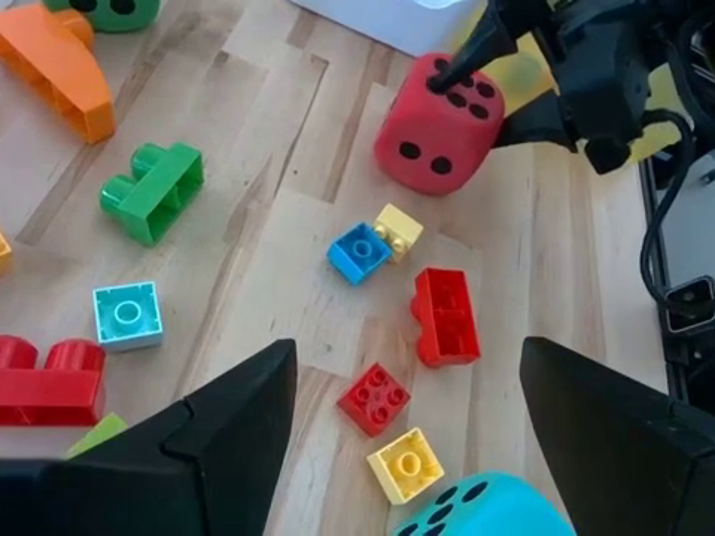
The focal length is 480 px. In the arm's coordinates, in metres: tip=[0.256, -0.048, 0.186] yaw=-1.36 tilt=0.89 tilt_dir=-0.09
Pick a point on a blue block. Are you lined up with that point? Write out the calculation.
Blue block: pixel (130, 326)
Spot straight below the gripper: (268, 461)
Gap right in the picture ≈ -0.086 m
Gap up in the picture ≈ 0.063 m
Picture right, in the arm's axes = (cos(yaw), sin(yaw)) = (cos(-1.36), sin(-1.36)) = (0.209, -0.978)
Picture up, in the arm's axes = (-sin(yaw), cos(yaw)) = (0.978, 0.209)
Move = gap right × picture right + gap up × picture up = -0.086 × (0.209, -0.978) + 0.063 × (0.978, 0.209) = (0.044, 0.097) m
Target = tip + move = (0.256, -0.048) + (0.044, 0.097) = (0.300, 0.049) m
Distance to move = √(0.044² + 0.097²) = 0.107 m
Lined up (within 0.02 m)? 0.107 ≥ 0.02, so no
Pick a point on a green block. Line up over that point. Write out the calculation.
Green block: pixel (146, 198)
Spot straight below the gripper: (268, 461)
Gap right in the picture ≈ -0.092 m
Gap up in the picture ≈ 0.140 m
Picture right, in the arm's axes = (cos(yaw), sin(yaw)) = (cos(-1.36), sin(-1.36)) = (0.209, -0.978)
Picture up, in the arm's axes = (-sin(yaw), cos(yaw)) = (0.978, 0.209)
Move = gap right × picture right + gap up × picture up = -0.092 × (0.209, -0.978) + 0.140 × (0.978, 0.209) = (0.118, 0.119) m
Target = tip + move = (0.256, -0.048) + (0.118, 0.119) = (0.374, 0.071) m
Distance to move = √(0.118² + 0.119²) = 0.168 m
Lined up already (within 0.02 m)? 0.168 ≥ 0.02, so no
